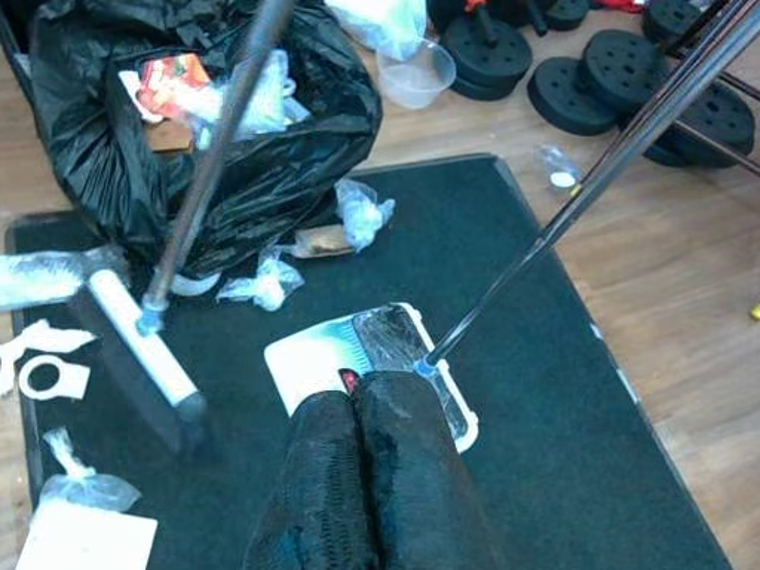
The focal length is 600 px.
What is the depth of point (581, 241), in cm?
113.0
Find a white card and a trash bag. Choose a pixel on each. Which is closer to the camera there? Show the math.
White card: pixel (82, 549), depth ≈ 72.1 cm
Trash bag: pixel (88, 37), depth ≈ 86.0 cm
Compare the depths: 72.1 < 86.0
Closer to the camera: white card
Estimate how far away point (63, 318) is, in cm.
84.7
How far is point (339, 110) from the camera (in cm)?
91.1
